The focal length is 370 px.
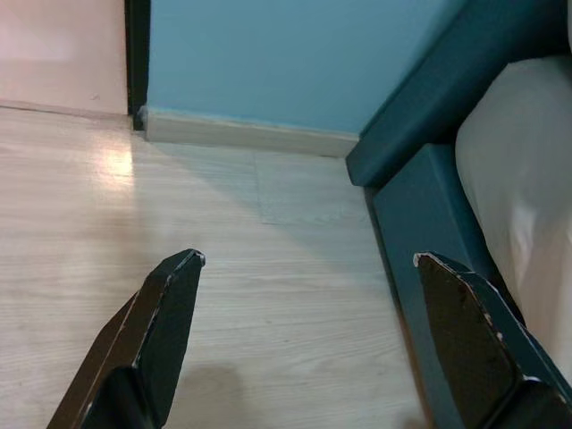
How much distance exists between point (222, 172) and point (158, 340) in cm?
71.0

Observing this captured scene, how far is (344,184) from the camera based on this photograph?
2.873ft

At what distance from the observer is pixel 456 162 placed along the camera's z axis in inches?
24.40

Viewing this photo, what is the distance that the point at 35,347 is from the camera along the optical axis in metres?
0.497

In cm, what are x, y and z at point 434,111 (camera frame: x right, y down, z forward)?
(26.3, -17.9, 63.9)

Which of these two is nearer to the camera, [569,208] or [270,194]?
[569,208]

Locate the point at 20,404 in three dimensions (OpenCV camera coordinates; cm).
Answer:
(-34.1, 24.7, 46.2)

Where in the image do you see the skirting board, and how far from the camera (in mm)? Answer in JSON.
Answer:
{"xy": [241, 135], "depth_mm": 762}

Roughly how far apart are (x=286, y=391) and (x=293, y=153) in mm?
501

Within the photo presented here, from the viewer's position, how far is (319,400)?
596 millimetres

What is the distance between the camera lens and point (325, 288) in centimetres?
71.6

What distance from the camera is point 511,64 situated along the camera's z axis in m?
0.525

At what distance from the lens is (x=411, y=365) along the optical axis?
0.708m

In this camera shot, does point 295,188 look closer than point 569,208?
No

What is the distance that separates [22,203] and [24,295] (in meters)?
0.161

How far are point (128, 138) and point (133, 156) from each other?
4.7 cm

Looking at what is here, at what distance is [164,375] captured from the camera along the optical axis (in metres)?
0.078
